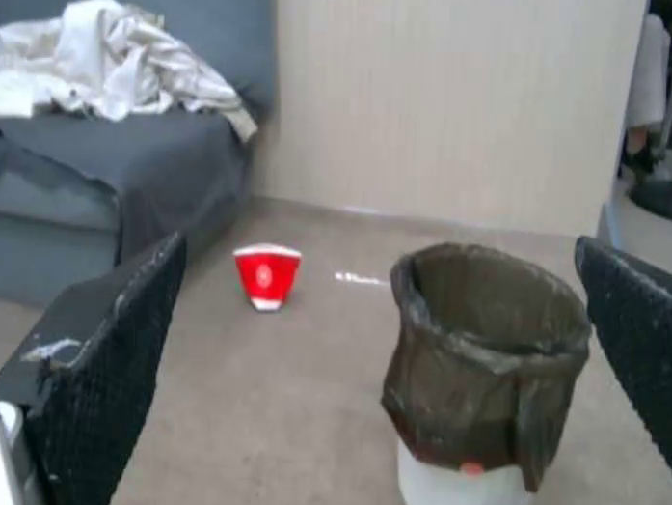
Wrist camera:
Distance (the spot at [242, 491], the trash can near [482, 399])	34.1 cm
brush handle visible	No
